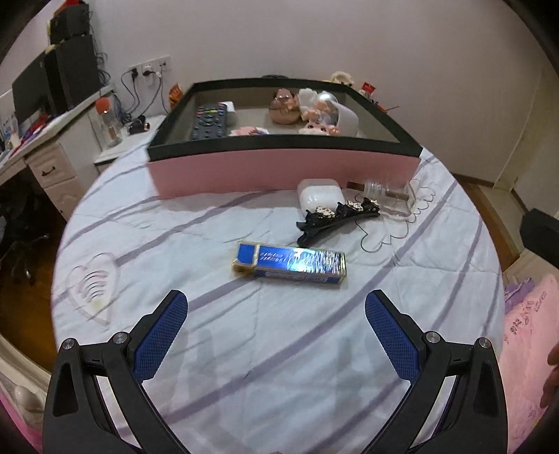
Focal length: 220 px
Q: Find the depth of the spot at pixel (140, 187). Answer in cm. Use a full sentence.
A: Looking through the camera, the spot at pixel (140, 187) is about 20cm away.
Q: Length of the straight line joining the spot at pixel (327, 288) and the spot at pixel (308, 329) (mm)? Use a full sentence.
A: In the real scene, the spot at pixel (327, 288) and the spot at pixel (308, 329) are separated by 33mm, point to point.
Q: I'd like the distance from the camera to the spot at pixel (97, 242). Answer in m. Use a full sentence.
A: The spot at pixel (97, 242) appears at a camera distance of 0.15m.
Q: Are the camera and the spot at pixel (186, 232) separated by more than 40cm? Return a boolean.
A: false
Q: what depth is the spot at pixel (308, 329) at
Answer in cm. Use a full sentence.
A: The spot at pixel (308, 329) has a depth from the camera of 13cm.
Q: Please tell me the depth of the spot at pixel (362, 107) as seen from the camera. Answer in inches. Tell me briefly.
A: The depth of the spot at pixel (362, 107) is 11in.
